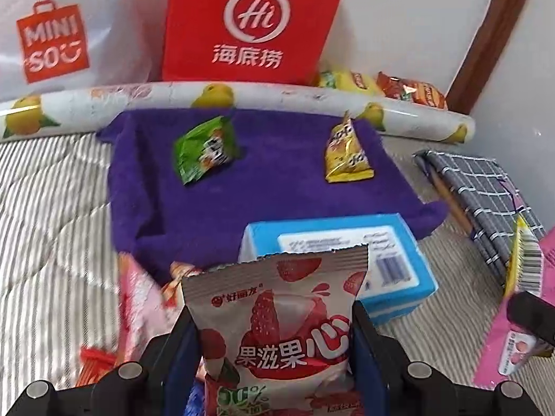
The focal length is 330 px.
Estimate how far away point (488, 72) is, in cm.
62.0
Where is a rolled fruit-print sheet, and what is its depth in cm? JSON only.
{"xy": [227, 100], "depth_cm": 39.1}
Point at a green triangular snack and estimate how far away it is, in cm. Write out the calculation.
Pixel: (205, 151)
Endpoints: (175, 166), (234, 132)
Size in the image = sqrt((234 - 175)**2 + (166 - 132)**2) = 68 px
True size ~ 7.3 cm
Depth = focal length * true size / size in the image = 330 * 7.3 / 68 = 35.4 cm
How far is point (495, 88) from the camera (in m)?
0.620
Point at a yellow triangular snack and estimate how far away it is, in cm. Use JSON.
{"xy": [349, 153], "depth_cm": 39.8}
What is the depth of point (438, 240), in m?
0.397
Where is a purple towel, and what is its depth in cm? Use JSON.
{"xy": [269, 196], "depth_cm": 36.3}
